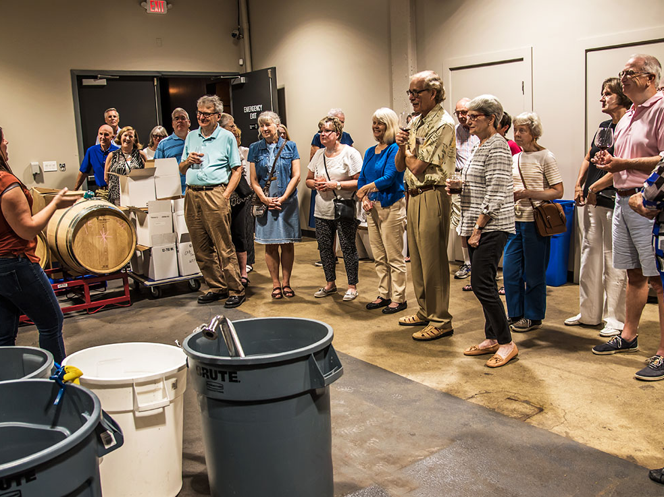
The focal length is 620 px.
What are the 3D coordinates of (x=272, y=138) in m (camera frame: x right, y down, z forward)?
(-0.54, -1.00, 5.68)

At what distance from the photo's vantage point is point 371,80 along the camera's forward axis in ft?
26.3

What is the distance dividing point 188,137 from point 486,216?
3137mm

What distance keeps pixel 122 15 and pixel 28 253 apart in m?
7.36

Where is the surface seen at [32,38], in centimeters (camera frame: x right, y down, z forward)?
(-415, -292, 877)

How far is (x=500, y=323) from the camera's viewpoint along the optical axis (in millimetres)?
3812

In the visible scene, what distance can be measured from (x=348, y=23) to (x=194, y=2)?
3.11 metres

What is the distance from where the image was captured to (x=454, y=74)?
6891mm

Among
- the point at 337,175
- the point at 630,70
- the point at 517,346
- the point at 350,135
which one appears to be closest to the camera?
the point at 630,70

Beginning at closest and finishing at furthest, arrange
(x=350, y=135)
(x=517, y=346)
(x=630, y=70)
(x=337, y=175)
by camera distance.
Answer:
(x=630, y=70), (x=517, y=346), (x=337, y=175), (x=350, y=135)

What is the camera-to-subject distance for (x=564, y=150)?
5.90m

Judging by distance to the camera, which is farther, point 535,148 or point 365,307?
point 365,307

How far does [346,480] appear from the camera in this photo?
2.67 metres

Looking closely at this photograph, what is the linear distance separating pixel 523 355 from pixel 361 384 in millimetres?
1111

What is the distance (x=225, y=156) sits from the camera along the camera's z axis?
5.59 metres

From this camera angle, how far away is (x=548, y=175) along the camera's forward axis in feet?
14.2

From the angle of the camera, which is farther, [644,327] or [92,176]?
[92,176]

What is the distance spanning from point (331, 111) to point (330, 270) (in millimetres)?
1468

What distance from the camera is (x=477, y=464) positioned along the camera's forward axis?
2694mm

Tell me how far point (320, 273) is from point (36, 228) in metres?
4.17

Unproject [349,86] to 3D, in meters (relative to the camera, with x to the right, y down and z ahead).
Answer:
(0.24, -2.19, 8.38)

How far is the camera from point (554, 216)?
13.9 ft

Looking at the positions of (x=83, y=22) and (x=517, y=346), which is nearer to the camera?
(x=517, y=346)
